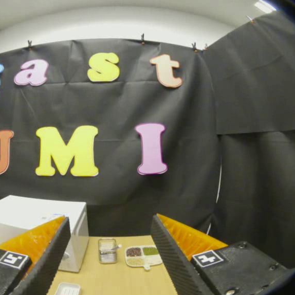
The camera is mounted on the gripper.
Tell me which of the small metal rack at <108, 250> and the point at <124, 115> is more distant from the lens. point at <124, 115>
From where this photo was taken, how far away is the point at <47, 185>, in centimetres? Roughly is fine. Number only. 74
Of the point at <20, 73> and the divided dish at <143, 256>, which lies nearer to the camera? divided dish at <143, 256>
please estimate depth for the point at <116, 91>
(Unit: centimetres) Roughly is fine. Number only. 87
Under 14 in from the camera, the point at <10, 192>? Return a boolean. False
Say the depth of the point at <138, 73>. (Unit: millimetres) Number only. 904
